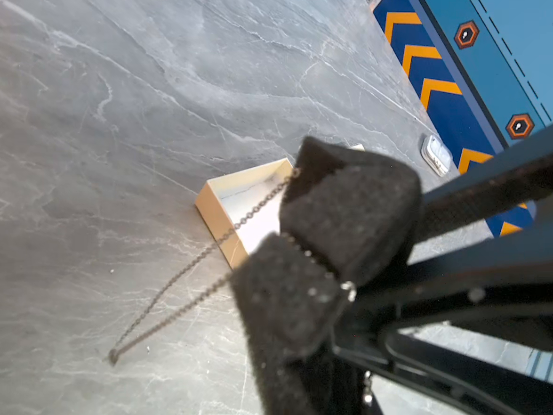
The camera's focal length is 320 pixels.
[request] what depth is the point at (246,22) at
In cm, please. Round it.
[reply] 41
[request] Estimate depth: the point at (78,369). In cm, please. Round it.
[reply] 20
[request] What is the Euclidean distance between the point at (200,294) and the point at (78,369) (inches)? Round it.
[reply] 3
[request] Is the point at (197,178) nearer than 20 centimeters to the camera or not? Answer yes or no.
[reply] No
